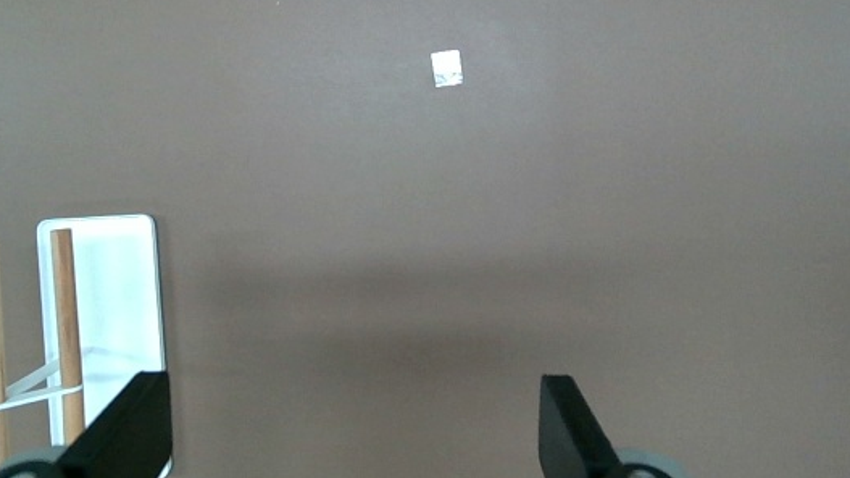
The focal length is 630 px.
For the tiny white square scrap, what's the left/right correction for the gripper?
For the tiny white square scrap: 2.1 inches to the right.
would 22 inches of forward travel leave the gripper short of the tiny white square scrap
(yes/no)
no
